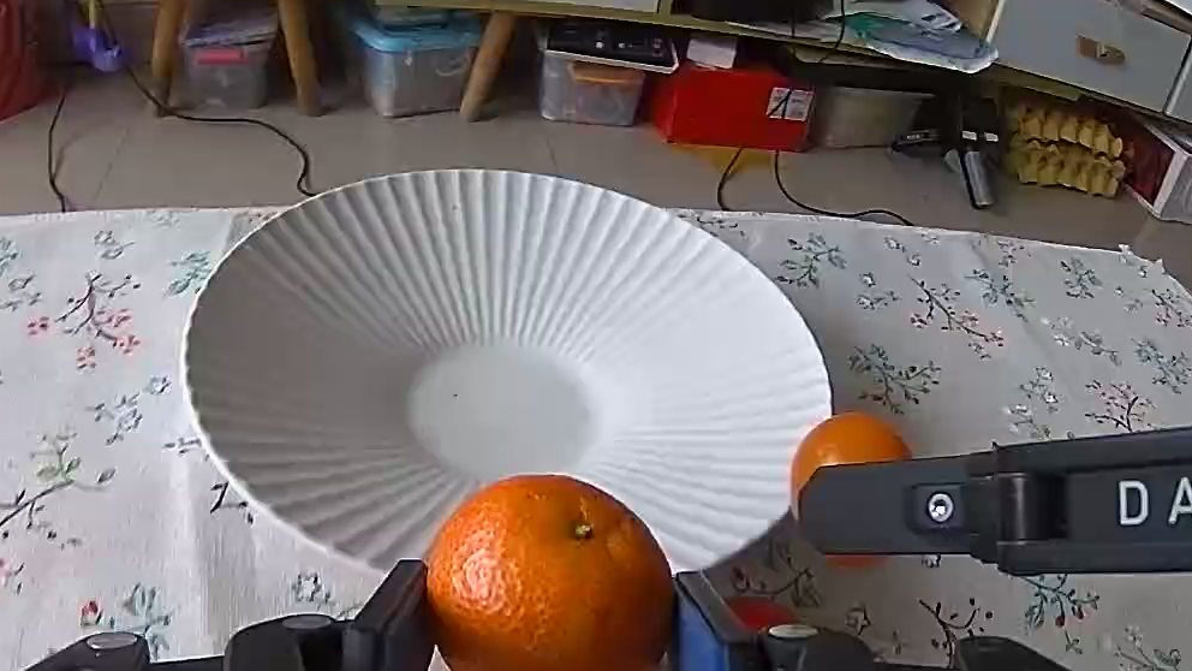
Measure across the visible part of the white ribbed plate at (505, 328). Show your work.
Actual size: about 20.4 cm
Edges: (183, 370), (826, 370)
Size in the image = 826 - 183 = 643 px
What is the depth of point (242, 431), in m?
0.24
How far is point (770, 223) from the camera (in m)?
0.44
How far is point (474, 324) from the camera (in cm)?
33.3
